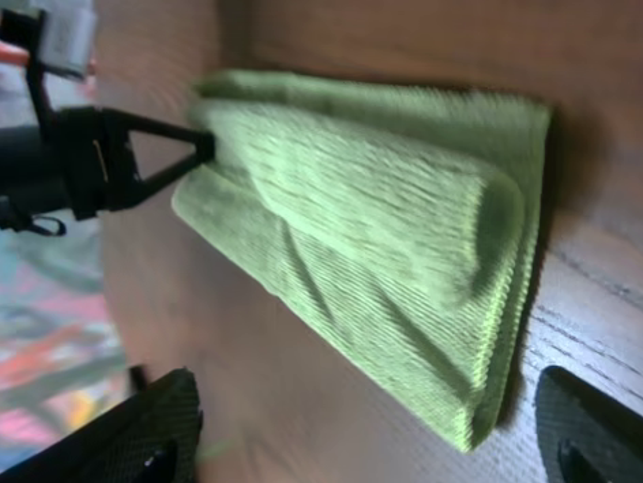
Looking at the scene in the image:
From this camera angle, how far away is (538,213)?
0.13m

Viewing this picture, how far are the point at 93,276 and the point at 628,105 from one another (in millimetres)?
1373

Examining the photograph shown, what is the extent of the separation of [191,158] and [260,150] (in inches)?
4.76

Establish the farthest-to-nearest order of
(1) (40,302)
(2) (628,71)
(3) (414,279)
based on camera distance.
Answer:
(1) (40,302), (3) (414,279), (2) (628,71)

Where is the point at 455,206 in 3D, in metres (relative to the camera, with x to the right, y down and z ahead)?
(0.039, -0.010, 0.126)

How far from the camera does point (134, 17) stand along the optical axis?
524 mm

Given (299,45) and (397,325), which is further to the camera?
(299,45)

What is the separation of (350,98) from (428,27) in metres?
0.05

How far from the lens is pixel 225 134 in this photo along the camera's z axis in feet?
0.95

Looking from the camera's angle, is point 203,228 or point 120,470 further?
point 203,228

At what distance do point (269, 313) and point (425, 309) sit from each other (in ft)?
0.49

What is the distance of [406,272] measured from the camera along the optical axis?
0.522 feet

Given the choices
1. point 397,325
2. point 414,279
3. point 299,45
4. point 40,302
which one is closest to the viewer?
point 414,279

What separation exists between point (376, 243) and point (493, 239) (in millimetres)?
45

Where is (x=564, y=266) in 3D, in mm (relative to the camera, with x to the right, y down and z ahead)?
(73, 8, 127)

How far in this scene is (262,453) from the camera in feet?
1.09

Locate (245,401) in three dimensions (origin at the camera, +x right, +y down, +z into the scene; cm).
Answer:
(-5.8, 12.4, 34.9)

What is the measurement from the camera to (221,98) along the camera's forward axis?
0.992 feet

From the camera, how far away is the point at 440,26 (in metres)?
0.16

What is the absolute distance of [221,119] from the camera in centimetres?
28.5

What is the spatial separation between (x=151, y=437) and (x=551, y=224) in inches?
4.66

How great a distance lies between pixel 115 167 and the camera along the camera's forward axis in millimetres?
293

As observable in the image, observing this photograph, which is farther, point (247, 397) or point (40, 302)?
point (40, 302)
